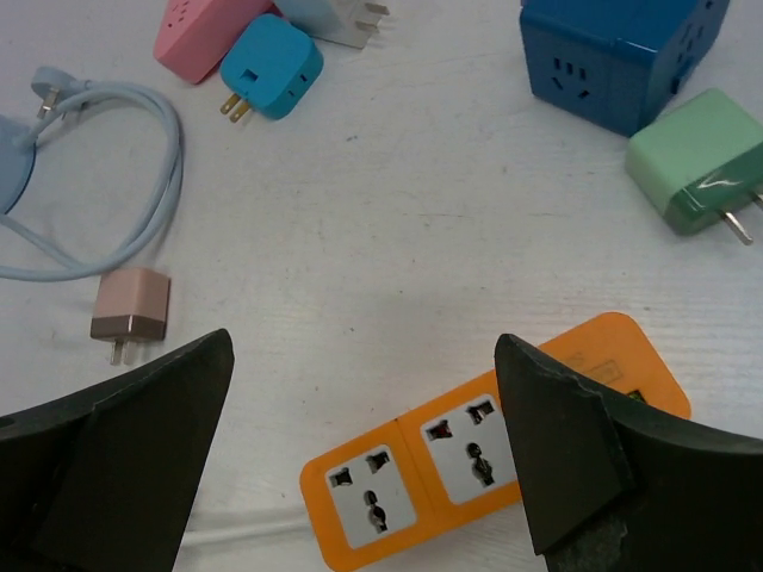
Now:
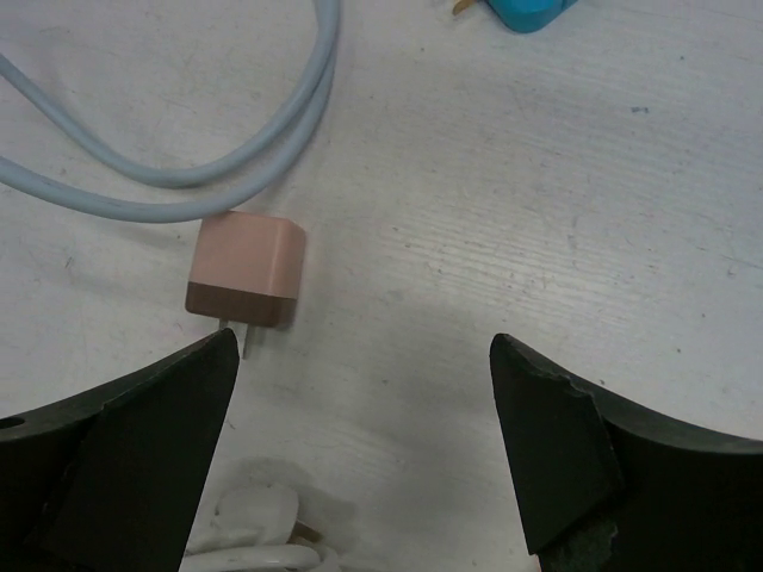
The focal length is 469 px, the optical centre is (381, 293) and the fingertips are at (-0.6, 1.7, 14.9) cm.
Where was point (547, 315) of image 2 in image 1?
[311, 290]
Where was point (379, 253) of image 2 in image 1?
[211, 279]
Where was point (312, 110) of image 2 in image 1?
[166, 201]
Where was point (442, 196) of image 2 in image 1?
[243, 231]
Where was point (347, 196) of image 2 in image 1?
[192, 248]
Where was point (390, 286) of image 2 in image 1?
[218, 299]
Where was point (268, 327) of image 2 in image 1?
[150, 344]
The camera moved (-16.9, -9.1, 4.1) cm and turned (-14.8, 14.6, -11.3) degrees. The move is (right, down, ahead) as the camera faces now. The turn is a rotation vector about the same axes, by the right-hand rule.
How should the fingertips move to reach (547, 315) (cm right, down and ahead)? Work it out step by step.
Same point in image 1: (311, 290)
Lens distortion: small
With the camera's turn undone = (311, 290) rotated by (14.8, -14.6, 11.3) degrees = (190, 132)
Disparity in x = 190 - 547 = -357 px
Pixels from centre = 190 - 381 = -191 px
Depth = (focal length · move right - pixels from centre · move ahead) / disparity = (469 · (-16.9) - (-191) · 4.1) / (-357) = (-7926.1 - (-783.1)) / (-357) = -7143 / (-357) = 20.0 cm
Right of the camera = (x - centre x) · depth / focal length = (547 - 381) · 20.0 / 469 = 7.1 cm
Down from the camera = (y - centre y) · depth / focal length = (315 - 293) · 20.0 / 469 = 0.9 cm
From the fingertips = (right, down, depth) - fingertips = (7.1, 0.9, 20.0) - (-0.6, 1.7, 14.9) = (7.7, -0.8, 5.1) cm
Between the fingers? no
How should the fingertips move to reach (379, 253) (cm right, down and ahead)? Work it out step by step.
Same point in image 1: (211, 279)
Lens distortion: small
With the camera's turn undone = (211, 279) rotated by (14.8, -14.6, 11.3) degrees = (65, 88)
Disparity in x = 65 - 379 = -314 px
Pixels from centre = 65 - 381 = -316 px
Depth = (focal length · move right - pixels from centre · move ahead) / disparity = (469 · (-16.9) - (-316) · 4.1) / (-314) = (-7926.1 - (-1295.6)) / (-314) = -6630.5 / (-314) = 21.1 cm
Right of the camera = (x - centre x) · depth / focal length = (379 - 381) · 21.1 / 469 = -0.1 cm
Down from the camera = (y - centre y) · depth / focal length = (253 - 293) · 21.1 / 469 = -1.8 cm
From the fingertips = (right, down, depth) - fingertips = (-0.1, -1.8, 21.1) - (-0.6, 1.7, 14.9) = (0.5, -3.5, 6.2) cm
Between the fingers? no
